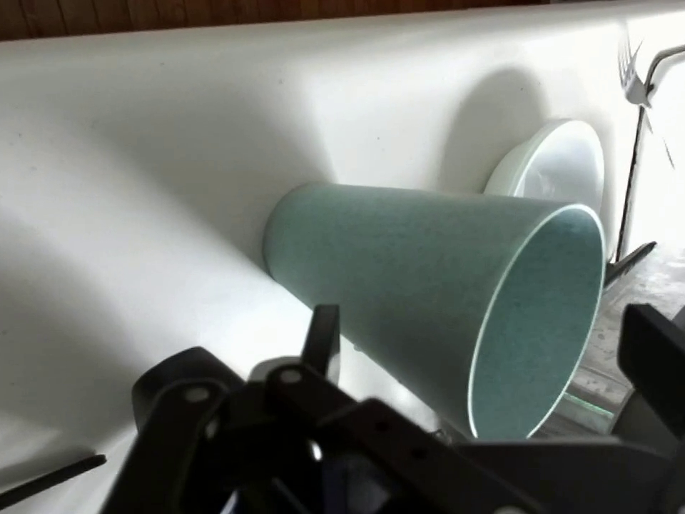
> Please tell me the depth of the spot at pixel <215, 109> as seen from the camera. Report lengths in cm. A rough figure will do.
Roughly 21cm.
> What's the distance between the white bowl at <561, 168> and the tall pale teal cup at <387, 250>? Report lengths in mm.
Roughly 260mm.
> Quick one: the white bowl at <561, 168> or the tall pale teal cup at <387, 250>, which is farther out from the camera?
The white bowl.
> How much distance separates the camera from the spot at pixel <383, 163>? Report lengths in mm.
Roughly 280mm.
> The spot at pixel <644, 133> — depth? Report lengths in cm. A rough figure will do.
Roughly 50cm.
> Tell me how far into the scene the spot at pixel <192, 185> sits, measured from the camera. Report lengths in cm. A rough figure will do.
Roughly 22cm.
